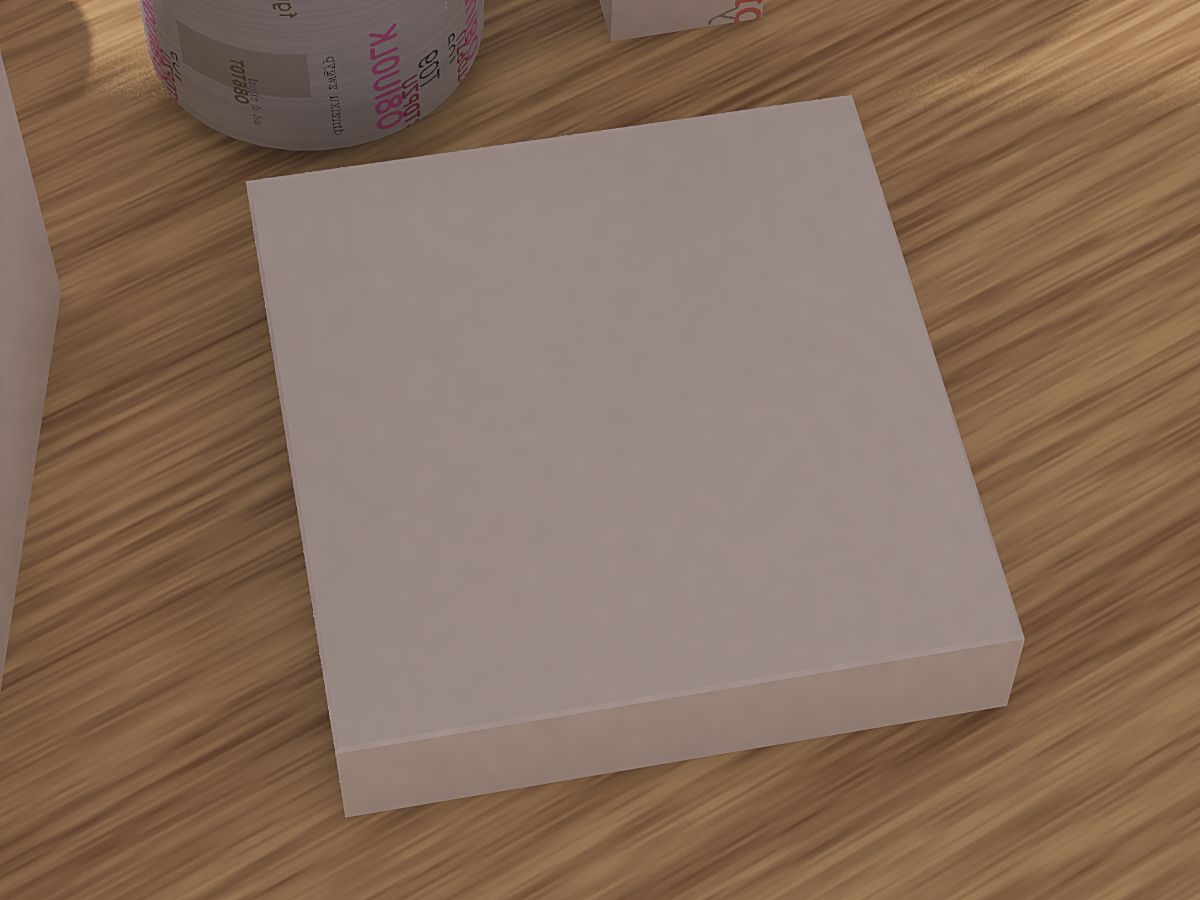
[request] I'm wondering whether the box seen at (620, 455) is less wide than 330 mm. Return JSON.
[reply] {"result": true}
